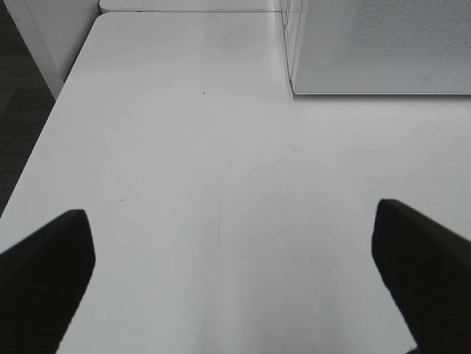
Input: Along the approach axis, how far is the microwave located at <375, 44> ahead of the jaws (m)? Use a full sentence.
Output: The approach-axis offset between the TCP and the microwave located at <375, 44> is 0.373 m.
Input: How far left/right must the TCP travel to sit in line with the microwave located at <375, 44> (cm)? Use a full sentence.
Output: In the left-right direction, the microwave located at <375, 44> is displaced from the claw by 18.1 cm to the right.
